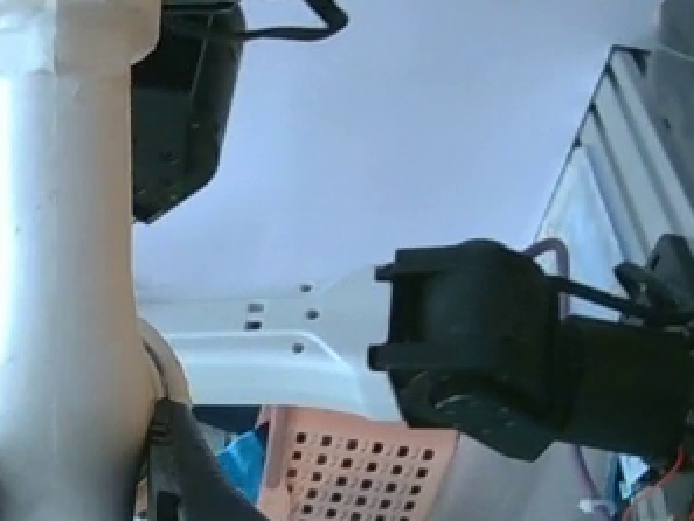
Input: Judging by depth only, is point column 335, row 445 nearer to the viewer than point column 80, row 272? (Y/N)
Output: N
Input: I need to know if point column 547, row 461 is closer than 0.4 m to the camera. (Y/N)
Output: N
Input: Estimate how far from the lens the white tap at column 57, row 274 is. I need it in m. A rough figure will do. Just the number.
Output: 0.12
Input: distance from camera to point column 480, row 206? I need it in m. A rough figure will do. Just the number.
Output: 0.83
Input: How far from the camera would you say point column 578, row 321 is? I need it in m. A rough figure will do. Just the number.
Output: 0.51
Input: In this image, is point column 662, row 82 over 0.3 m away from the camera? (Y/N)
Output: Y
Input: Looking at this photo, what's the depth of point column 94, row 33? I need it in m. A rough figure will do. Just the number.
Output: 0.12
Input: what's the real distance the white tap at column 57, row 274 to point column 578, row 321
I need it in m. A rough figure will do. Just the number.
Output: 0.42
